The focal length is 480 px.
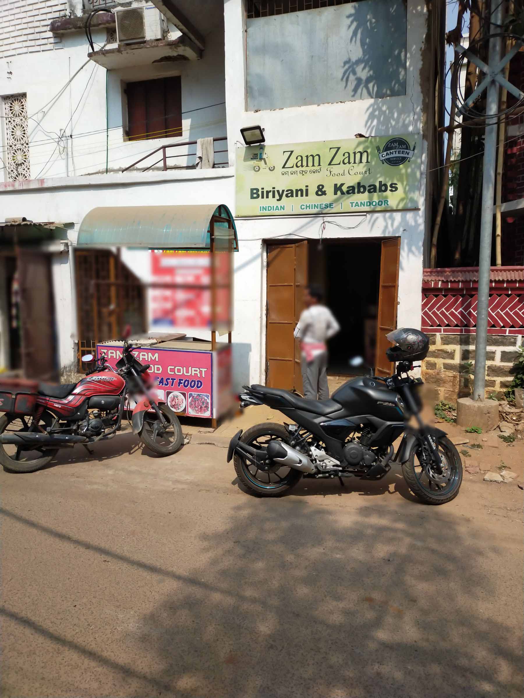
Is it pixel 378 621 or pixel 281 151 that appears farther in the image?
pixel 281 151

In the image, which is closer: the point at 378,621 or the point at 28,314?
the point at 28,314

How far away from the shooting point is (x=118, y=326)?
5.52 ft

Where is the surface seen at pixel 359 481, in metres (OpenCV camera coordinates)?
(0.85, 1.16, 4.21)

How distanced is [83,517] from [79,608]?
112cm

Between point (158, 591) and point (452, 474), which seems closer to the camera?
point (158, 591)

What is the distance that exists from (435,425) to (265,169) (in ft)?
13.4

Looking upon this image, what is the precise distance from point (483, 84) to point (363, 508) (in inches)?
181

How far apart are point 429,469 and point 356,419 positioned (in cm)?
70

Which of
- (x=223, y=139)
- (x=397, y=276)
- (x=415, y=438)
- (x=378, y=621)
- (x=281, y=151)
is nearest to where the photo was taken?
(x=378, y=621)

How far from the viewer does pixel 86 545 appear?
122 inches

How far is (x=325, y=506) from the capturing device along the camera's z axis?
372 cm

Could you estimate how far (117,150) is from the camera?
9836 millimetres

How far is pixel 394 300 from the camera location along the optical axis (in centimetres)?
554

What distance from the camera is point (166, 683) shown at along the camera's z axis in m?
2.00

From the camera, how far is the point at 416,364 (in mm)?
5887

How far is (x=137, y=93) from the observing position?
9.81 m

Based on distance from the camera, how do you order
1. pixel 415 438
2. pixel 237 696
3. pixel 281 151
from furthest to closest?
1. pixel 281 151
2. pixel 415 438
3. pixel 237 696

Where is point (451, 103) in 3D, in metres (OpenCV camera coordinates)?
(2.44, -3.17, 6.20)

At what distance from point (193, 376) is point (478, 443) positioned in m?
3.24

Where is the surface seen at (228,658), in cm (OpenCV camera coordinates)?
(-15, 137, 213)

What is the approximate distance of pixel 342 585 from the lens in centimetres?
268

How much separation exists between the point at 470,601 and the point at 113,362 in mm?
4626
